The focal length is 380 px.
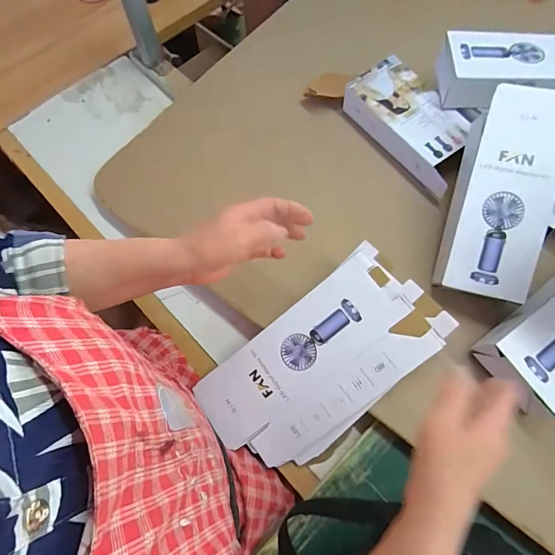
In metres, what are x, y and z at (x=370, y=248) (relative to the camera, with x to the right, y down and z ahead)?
(0.114, -0.035, 0.466)

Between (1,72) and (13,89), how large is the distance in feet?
0.233

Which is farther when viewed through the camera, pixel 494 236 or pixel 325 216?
pixel 325 216

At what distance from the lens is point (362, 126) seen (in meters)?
0.616

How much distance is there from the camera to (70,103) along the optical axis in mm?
695

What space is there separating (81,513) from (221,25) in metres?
2.240

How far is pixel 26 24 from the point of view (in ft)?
2.668

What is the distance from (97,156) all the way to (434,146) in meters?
0.578

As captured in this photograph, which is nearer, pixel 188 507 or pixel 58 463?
pixel 58 463

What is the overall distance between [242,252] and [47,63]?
0.715 m

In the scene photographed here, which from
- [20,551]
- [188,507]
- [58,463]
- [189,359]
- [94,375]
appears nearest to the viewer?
[20,551]

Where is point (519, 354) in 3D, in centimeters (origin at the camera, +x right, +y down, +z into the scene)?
(27.0, 8.6, 42.4)

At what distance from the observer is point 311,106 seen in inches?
25.11

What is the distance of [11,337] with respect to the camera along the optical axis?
0.713ft

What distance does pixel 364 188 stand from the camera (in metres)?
0.653

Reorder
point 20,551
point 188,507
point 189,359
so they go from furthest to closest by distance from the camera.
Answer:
point 189,359
point 188,507
point 20,551

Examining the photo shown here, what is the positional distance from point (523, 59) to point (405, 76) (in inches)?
6.13

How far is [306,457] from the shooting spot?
46.9 centimetres

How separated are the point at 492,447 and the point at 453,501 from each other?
0.172 ft

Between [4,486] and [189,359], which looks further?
[189,359]

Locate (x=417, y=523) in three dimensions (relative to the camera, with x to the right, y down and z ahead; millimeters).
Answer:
(97, 171, 264)

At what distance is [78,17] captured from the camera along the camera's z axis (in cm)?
81.3

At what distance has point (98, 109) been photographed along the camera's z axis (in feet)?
2.270
